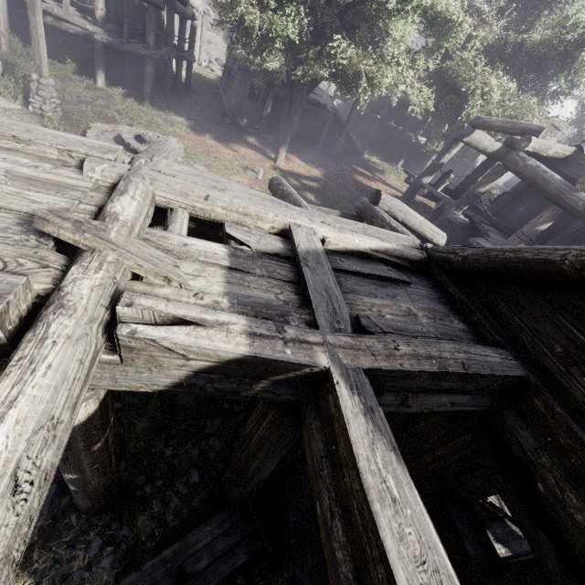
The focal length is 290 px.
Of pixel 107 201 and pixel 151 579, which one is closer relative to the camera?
pixel 107 201

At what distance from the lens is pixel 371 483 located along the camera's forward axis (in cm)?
175

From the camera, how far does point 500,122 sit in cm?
955

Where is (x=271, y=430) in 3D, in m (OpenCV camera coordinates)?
(-0.23, 1.45, 3.06)

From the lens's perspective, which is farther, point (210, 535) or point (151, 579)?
point (210, 535)

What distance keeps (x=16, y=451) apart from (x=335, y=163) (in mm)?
22162

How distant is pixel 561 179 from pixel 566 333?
7.44 metres

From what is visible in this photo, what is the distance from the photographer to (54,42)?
16438 millimetres

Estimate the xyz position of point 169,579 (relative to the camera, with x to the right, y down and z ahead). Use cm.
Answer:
(-170, 395, 404)

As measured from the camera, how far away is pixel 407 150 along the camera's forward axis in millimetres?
25812

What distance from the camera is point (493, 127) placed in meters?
9.75

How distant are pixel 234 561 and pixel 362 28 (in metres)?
16.2

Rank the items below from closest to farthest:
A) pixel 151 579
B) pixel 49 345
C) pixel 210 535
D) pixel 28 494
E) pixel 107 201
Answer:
pixel 28 494
pixel 49 345
pixel 107 201
pixel 151 579
pixel 210 535

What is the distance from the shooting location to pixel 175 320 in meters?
2.22

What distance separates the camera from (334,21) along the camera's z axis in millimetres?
12352

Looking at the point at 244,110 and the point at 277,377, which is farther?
the point at 244,110

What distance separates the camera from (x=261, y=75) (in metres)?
16.2

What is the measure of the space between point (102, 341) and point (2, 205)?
5.19 feet

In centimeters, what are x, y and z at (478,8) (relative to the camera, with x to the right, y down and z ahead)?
(1007, -1537, 1584)

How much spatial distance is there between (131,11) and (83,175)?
65.3 feet

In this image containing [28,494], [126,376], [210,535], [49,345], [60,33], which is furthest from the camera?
[60,33]

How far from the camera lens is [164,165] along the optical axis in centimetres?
367

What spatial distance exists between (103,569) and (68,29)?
70.4ft
